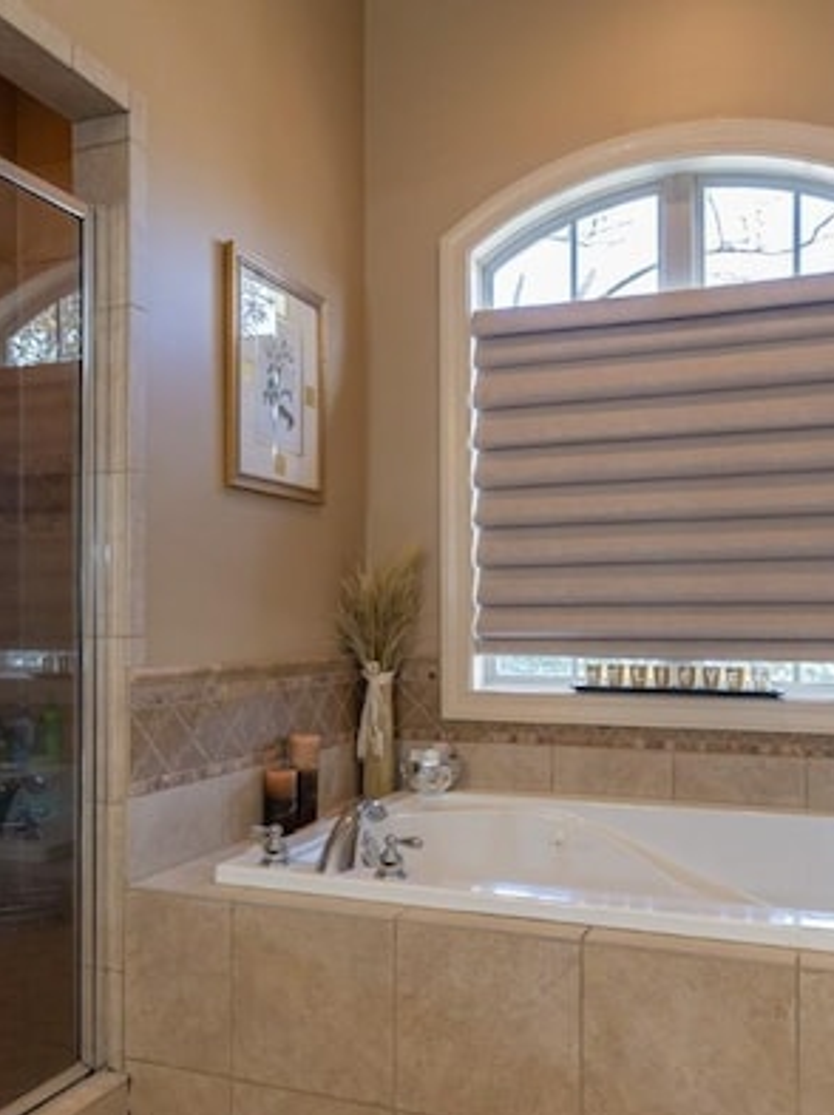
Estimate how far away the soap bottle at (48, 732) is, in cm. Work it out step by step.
Endpoints: (53, 704), (55, 760)
Real size ~ 11.8 cm
Size in pixels = sqrt((55 - 53)**2 + (760 - 704)**2) = 56 px
Focal length ~ 1000 px
Depth = focal length * real size / size in pixels = 1000 * 11.8 / 56 = 210.7 cm
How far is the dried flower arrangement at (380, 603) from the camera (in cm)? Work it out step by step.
Endpoints: (395, 554), (395, 672)
Real size ~ 35.7 cm
Size in pixels = 672 - 554 = 118 px
Depth = focal length * real size / size in pixels = 1000 * 35.7 / 118 = 302.5 cm
